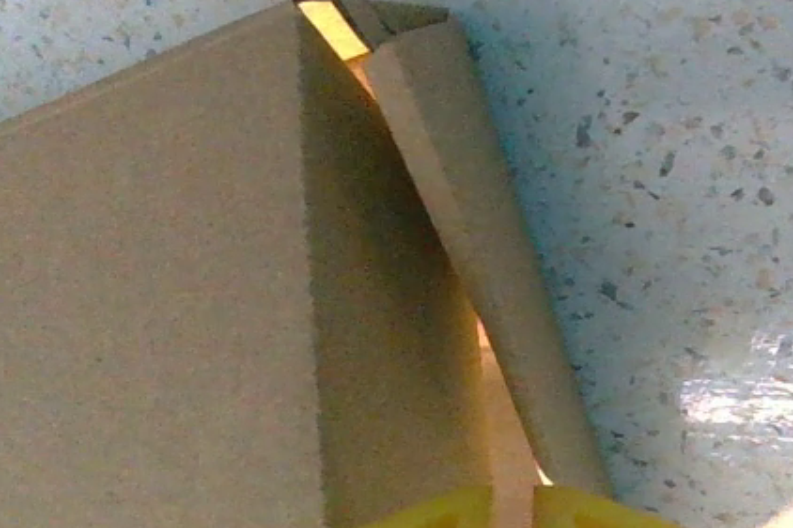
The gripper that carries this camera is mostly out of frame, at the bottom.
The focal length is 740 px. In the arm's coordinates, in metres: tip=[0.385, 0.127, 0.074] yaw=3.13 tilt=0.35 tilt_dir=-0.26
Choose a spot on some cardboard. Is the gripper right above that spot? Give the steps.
Cardboard: at (188, 326)
Spot straight below the gripper: (615, 312)
Offset right in the image ≈ -0.047 m
Offset up in the image ≈ 0.019 m
Image right, in the arm's axes = (cos(yaw), sin(yaw)) = (cos(3.13), sin(3.13)) = (-1.000, 0.012)
Image up, in the arm's axes = (-sin(yaw), cos(yaw)) = (-0.012, -1.000)
Move = offset right · image right + offset up · image up = -0.047 · (-1.000, 0.012) + 0.019 · (-0.012, -1.000) = (0.047, -0.020) m
Goal = tip + move = (0.385, 0.127) + (0.047, -0.020) = (0.432, 0.107) m
Length of the move = √(0.047² + (-0.020)²) = 0.051 m
Lined up (within 0.02 m)? 0.051 ≥ 0.02, so no
